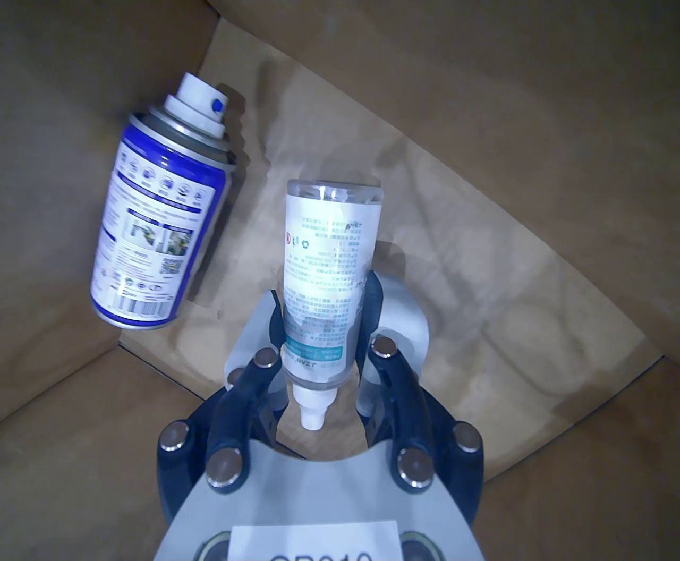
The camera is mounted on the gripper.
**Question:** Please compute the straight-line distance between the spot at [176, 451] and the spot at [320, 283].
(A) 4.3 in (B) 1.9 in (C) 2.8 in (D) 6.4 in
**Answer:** (C)

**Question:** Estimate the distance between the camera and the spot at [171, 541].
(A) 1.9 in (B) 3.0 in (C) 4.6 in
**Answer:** (A)

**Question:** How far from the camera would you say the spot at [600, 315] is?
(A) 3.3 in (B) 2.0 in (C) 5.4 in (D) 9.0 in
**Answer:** (C)

